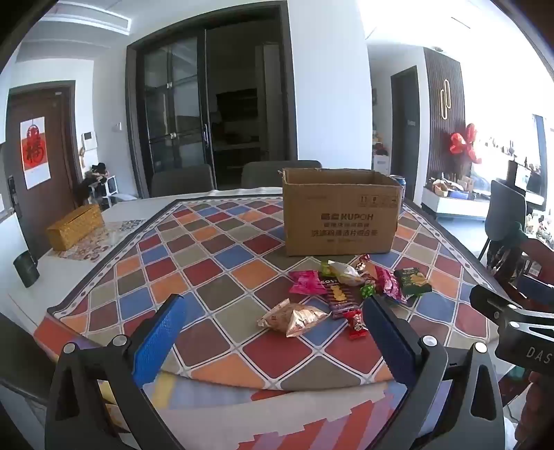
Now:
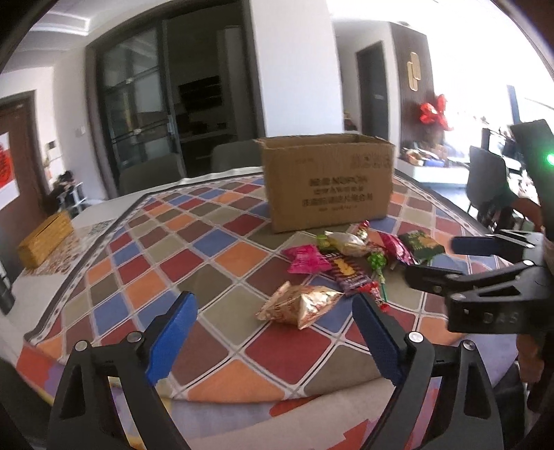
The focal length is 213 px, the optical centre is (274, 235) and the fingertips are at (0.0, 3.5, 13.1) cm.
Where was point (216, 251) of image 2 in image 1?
[234, 264]
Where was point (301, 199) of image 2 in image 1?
[312, 230]
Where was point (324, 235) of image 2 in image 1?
[327, 263]
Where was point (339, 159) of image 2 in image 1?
[349, 198]
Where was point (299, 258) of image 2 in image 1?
[300, 281]
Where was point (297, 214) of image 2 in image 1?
[307, 242]
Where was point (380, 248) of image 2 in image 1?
[373, 280]
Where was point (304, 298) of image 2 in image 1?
[294, 313]
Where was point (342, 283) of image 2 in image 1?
[332, 306]
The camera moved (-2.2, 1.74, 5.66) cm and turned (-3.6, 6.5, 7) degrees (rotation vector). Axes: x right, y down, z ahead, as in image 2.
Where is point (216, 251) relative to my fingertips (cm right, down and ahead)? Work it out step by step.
Same point in image 1: (234, 264)
Lens distortion: small
With the camera's turn undone = (234, 264) rotated by (3.6, -6.5, -7) degrees = (212, 257)
Disparity in y = 257 - 251 = 6 px, too small to triangulate
Estimated depth ≈ 35.7 cm
Right of the camera ≈ -10.0 cm
Down from the camera ≈ 2.7 cm
From the fingertips = (right, down, depth) - fingertips = (-10.0, 2.7, 35.7) - (0.0, 3.5, 13.1) = (-10.0, -0.8, 22.6) cm
Between the fingers? no
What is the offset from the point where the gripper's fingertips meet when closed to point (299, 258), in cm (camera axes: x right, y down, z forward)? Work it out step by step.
Same point in image 1: (300, 281)
Lens distortion: small
With the camera's turn undone = (300, 281) rotated by (3.6, -6.5, -7) degrees = (280, 265)
Disparity in x = 280 - 299 = -19 px
Pixels from centre = 280 - 274 = 6 px
Depth = (focal length · move right - pixels from centre · move ahead) / disparity = (213 · (-2.2) - 6 · 5.66) / (-19) = (-468.6 - 33.96) / (-19) = -502.56 / (-19) = 26.5 cm
Right of the camera = (x - centre x) · depth / focal length = (299 - 274) · 26.5 / 213 = 3.1 cm
Down from the camera = (y - centre y) · depth / focal length = (258 - 235) · 26.5 / 213 = 2.9 cm
From the fingertips = (right, down, depth) - fingertips = (3.1, 2.9, 26.5) - (0.0, 3.5, 13.1) = (3.1, -0.6, 13.4) cm
Between the fingers? no
